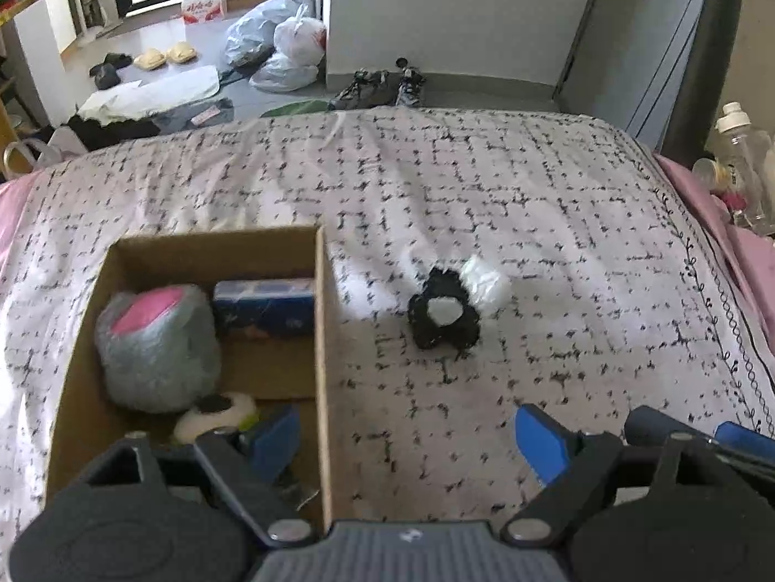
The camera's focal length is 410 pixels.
### If a person described the plastic bottle seen at (743, 157) as being to the left of the blue tissue pack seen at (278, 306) here, did they make an error?
yes

### Going from the top of the image toward the bottom, which do you get to later: the black scrunchie or the plastic bottle seen at (743, 157)?
the black scrunchie

### To make the blue tissue pack bump the plastic bottle seen at (743, 157) by a sideways shove, should the shove go leftward or rightward, as the camera sees it?
rightward

### Scanning this photo from bottom to top, which do you reach first, the black scrunchie or the plastic bottle seen at (743, 157)?
the black scrunchie

